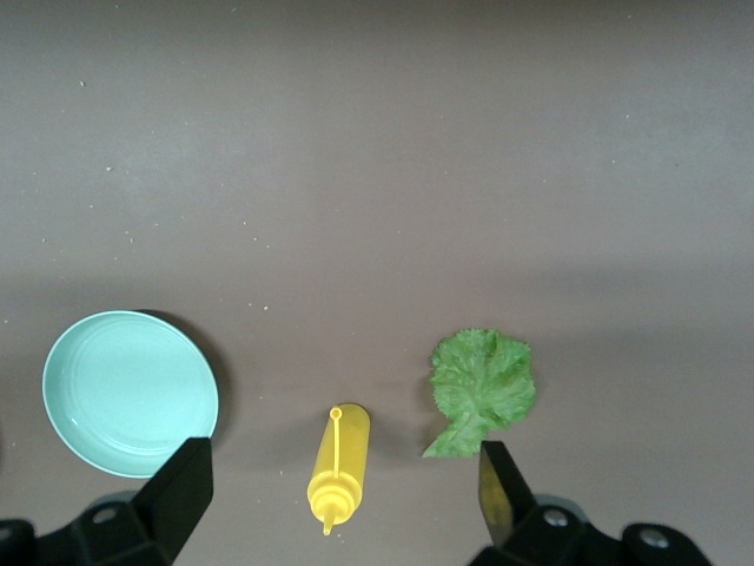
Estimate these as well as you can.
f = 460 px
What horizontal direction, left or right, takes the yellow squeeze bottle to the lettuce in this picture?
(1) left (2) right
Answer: 2
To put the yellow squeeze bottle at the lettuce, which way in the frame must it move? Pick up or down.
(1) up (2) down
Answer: 1
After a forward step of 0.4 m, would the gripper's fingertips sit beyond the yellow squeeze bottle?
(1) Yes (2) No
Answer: 1
